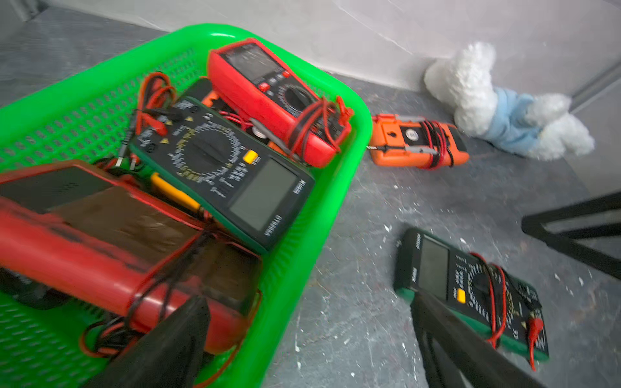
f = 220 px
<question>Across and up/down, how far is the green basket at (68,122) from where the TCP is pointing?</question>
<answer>left by 219mm; up by 47mm</answer>
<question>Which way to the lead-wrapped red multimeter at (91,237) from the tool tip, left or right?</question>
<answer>left</answer>
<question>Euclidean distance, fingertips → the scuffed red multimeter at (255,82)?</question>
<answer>223mm</answer>
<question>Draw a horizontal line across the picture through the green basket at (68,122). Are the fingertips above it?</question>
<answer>no</answer>
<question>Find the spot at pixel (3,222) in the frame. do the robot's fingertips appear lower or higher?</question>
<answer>lower</answer>
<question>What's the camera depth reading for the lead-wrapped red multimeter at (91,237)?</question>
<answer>137mm</answer>
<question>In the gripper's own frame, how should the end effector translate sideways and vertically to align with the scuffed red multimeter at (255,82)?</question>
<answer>left by 61mm; up by 74mm</answer>
